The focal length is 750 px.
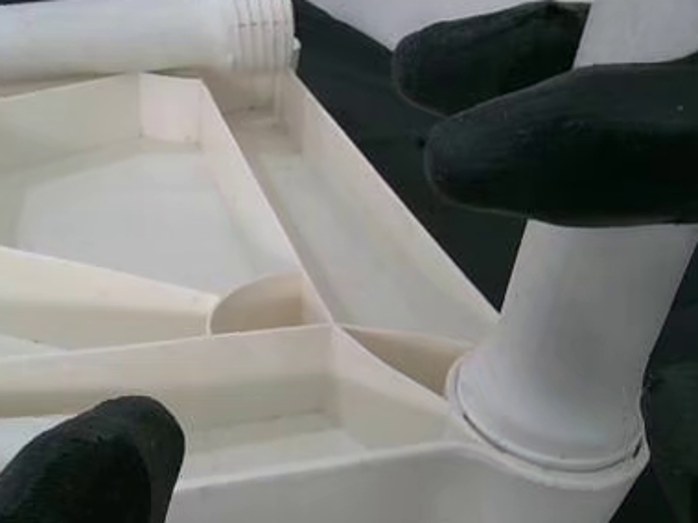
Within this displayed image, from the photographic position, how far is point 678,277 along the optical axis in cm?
18.3

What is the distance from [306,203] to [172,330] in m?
0.14

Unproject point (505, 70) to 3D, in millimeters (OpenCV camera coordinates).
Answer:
(38, -45, 185)

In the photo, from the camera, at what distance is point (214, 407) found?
0.23 metres

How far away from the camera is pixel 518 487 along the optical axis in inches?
7.77

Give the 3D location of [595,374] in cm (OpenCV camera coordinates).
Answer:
(6.3, 2.9, 18.9)

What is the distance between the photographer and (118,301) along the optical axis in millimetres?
255

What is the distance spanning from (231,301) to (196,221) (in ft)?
0.36

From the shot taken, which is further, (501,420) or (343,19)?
(343,19)

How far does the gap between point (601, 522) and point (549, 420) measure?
38 mm

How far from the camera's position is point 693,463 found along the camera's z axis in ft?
0.28

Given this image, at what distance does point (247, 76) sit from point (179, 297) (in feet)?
0.71

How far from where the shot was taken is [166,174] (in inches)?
14.88

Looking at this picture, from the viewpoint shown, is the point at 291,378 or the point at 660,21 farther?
the point at 291,378

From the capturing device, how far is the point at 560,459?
0.20m

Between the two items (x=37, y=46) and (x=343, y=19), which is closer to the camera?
(x=37, y=46)

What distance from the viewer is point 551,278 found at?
18.3 centimetres
